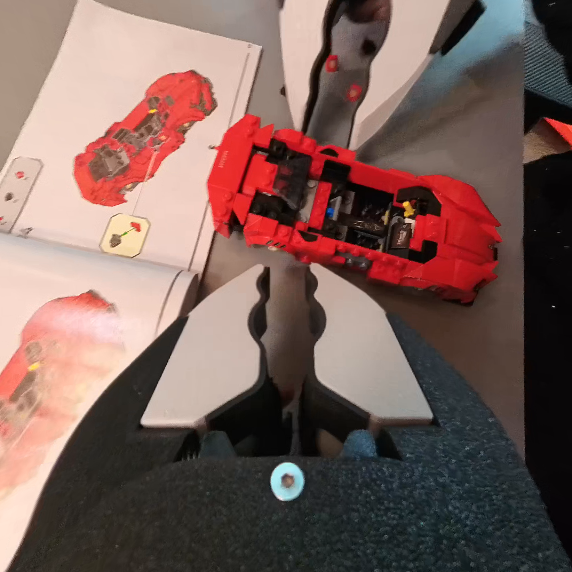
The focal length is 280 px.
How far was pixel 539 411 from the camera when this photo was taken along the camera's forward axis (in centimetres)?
16.3

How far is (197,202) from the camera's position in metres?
0.17

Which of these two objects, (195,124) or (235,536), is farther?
(195,124)

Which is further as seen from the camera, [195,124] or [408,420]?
[195,124]

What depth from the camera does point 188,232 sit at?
167 millimetres

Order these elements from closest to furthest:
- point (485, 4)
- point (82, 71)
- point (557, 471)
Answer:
point (557, 471) < point (82, 71) < point (485, 4)

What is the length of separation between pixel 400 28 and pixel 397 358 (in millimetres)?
147

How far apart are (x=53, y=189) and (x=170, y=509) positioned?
0.19 m

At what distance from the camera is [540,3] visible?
0.21 meters

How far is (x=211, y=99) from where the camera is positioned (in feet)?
0.62

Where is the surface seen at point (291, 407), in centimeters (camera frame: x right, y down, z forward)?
(0.3, 6.5, 15.0)

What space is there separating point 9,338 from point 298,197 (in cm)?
15.1

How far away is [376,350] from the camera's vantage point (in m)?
0.08

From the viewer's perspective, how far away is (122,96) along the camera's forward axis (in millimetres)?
185

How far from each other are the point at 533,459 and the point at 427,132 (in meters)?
0.22

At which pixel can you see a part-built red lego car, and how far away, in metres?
(351, 213), 0.176 metres

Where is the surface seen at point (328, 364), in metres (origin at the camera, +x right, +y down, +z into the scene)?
(0.012, 0.021, 0.076)

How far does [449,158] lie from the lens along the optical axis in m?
0.20

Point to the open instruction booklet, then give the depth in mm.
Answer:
(117, 155), 174 mm
